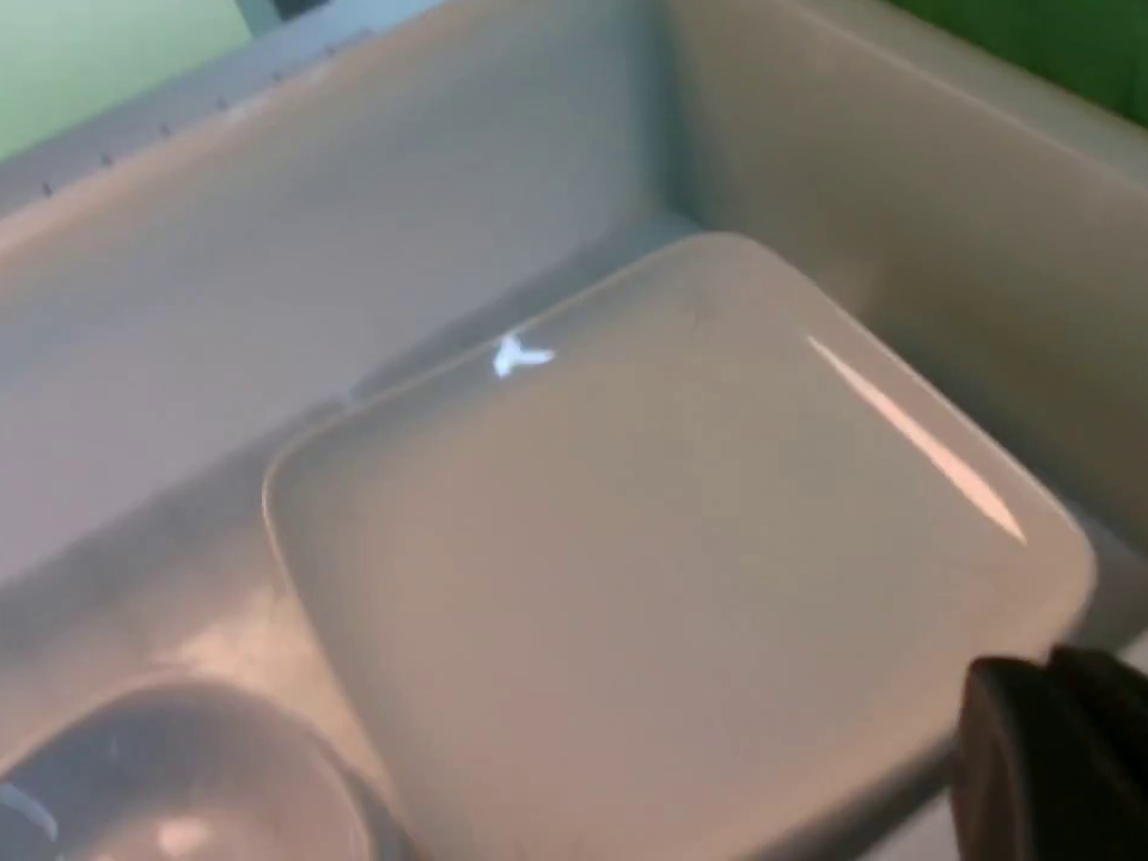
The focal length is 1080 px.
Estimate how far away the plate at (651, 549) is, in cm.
37.0
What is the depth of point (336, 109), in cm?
43.4
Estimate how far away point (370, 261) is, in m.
0.481
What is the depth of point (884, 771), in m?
0.327
